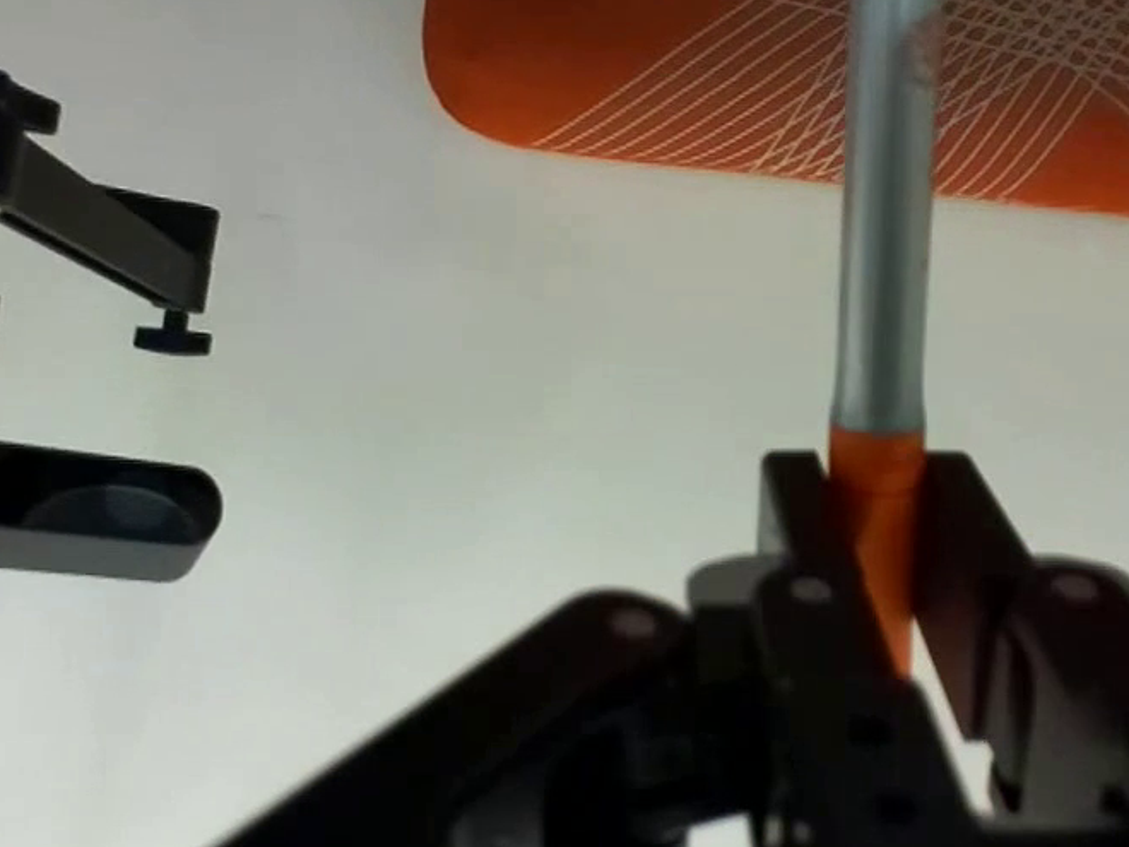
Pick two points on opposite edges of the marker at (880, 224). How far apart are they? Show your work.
Actual span ≈ 1.1 cm
Edges: (842, 223), (929, 227)
Apparent span = sqrt((929 - 842)^2 + (227 - 223)^2) = 87 px
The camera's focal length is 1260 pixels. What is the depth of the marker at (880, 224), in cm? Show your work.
Distance = focal length * actual span / apparent span = 1260 * 1.1 / 87 = 15.9 cm
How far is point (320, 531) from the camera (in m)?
1.009
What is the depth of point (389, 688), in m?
1.001
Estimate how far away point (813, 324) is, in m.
1.021
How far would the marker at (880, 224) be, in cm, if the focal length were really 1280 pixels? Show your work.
Distance = focal length * actual span / apparent span = 1280 * 1.1 / 87 = 16.2 cm
